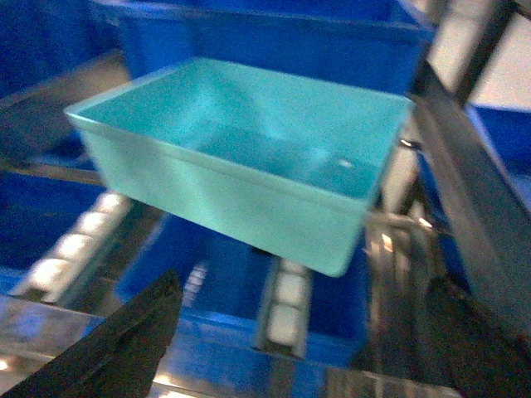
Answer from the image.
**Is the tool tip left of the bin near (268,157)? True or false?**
false

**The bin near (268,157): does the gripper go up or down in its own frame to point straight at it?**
down

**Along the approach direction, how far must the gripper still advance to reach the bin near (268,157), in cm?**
approx. 38.8 cm

